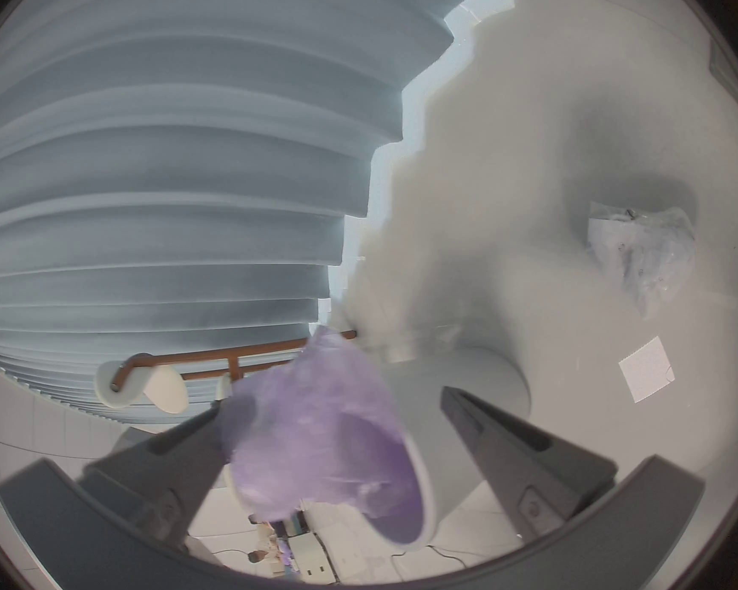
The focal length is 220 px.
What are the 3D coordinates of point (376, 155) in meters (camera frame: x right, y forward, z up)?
(0.026, 0.539, 0.379)

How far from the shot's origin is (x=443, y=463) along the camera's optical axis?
14.2cm

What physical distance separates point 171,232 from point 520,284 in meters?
0.738

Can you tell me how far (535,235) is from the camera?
24.8 cm

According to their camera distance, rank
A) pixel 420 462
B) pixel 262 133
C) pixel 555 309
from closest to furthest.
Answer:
pixel 420 462 < pixel 555 309 < pixel 262 133

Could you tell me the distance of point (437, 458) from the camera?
0.469 ft

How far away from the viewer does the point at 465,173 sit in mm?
328

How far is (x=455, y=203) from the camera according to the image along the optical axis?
0.356m

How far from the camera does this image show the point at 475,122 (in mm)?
285

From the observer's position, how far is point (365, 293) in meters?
0.663

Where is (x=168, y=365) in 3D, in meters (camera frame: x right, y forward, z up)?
(-0.527, 0.436, -0.193)

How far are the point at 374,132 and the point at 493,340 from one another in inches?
18.16

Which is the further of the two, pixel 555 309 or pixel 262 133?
pixel 262 133

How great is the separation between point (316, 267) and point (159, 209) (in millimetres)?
513

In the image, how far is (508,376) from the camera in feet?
0.883

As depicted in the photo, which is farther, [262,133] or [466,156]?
[262,133]

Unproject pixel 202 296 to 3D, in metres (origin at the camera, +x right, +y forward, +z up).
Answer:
(-0.532, 0.598, -0.009)

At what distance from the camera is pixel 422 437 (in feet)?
0.499

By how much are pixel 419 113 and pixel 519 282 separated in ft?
1.301

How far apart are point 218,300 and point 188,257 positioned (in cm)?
20.5

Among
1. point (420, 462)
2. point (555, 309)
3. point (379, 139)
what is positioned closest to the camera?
point (420, 462)

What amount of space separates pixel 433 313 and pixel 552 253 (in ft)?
0.790

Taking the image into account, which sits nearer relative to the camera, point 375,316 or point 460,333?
point 460,333
